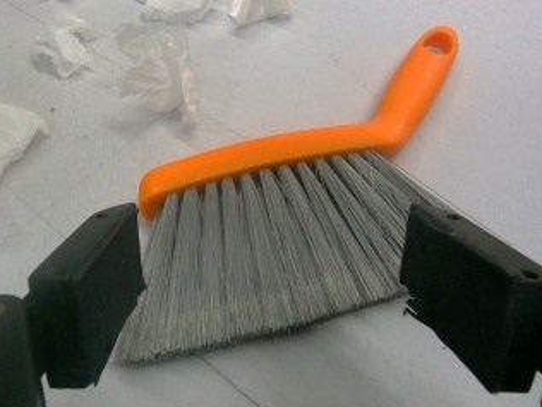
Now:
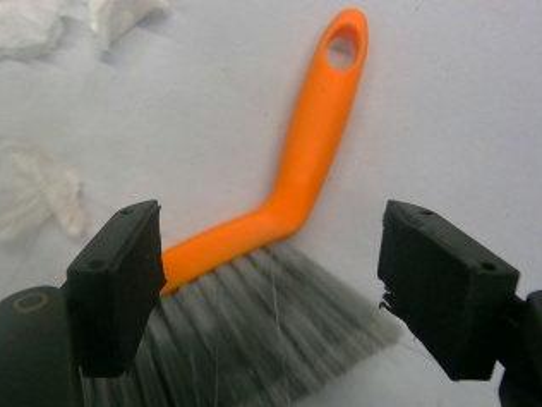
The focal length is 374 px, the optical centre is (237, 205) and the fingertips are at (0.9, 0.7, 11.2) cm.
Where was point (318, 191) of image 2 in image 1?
[412, 132]
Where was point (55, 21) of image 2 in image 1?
[207, 1]
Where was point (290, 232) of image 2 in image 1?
[391, 146]
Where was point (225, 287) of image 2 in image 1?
[323, 178]
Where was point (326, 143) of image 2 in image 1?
[422, 98]
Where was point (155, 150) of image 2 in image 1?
[265, 91]
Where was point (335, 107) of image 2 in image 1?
[431, 76]
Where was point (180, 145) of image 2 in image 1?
[288, 92]
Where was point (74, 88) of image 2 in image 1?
[207, 46]
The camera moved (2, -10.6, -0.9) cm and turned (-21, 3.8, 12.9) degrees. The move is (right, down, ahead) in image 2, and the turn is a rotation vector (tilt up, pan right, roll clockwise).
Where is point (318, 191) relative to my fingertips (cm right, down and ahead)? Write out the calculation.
Same point in image 1: (412, 132)
Lens distortion: small
Without the rotation = (412, 132) rotated by (21, -3.8, -12.9) degrees = (370, -66)
Disparity in y = -66 - 191 = -257 px
Pixels from centre = -66 - 205 = -271 px
Depth = (focal length × move down - pixels from centre × move ahead) / disparity = (374 × (-10.6) - (-271) × (-0.9)) / (-257) = (-3964.4 - 243.9) / (-257) = -4208.3 / (-257) = 16.4 cm
Right of the camera = (x - centre x) × depth / focal length = (318 - 237) × 16.4 / 374 = 3.6 cm
Down from the camera = (y - centre y) × depth / focal length = (191 - 205) × 16.4 / 374 = -0.6 cm
Offset = (right, down, depth) - fingertips = (3.6, -0.6, 16.4) - (0.9, 0.7, 11.2) = (2.7, -1.3, 5.2) cm
If I closed now, would that point be between the fingertips? no
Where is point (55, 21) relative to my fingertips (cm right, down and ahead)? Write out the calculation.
Same point in image 1: (207, 1)
Lens distortion: small
Without the rotation = (207, 1) rotated by (21, -3.8, -12.9) degrees = (86, -216)
Disparity in y = -216 - 21 = -237 px
Pixels from centre = -216 - 205 = -421 px
Depth = (focal length × move down - pixels from centre × move ahead) / disparity = (374 × (-10.6) - (-421) × (-0.9)) / (-237) = (-3964.4 - 378.9) / (-237) = -4343.3 / (-237) = 18.3 cm
Right of the camera = (x - centre x) × depth / focal length = (55 - 237) × 18.3 / 374 = -8.9 cm
Down from the camera = (y - centre y) × depth / focal length = (21 - 205) × 18.3 / 374 = -9.0 cm
Offset = (right, down, depth) - fingertips = (-8.9, -9.0, 18.3) - (0.9, 0.7, 11.2) = (-9.8, -9.7, 7.1) cm
If I closed now, would that point be between the fingertips? no
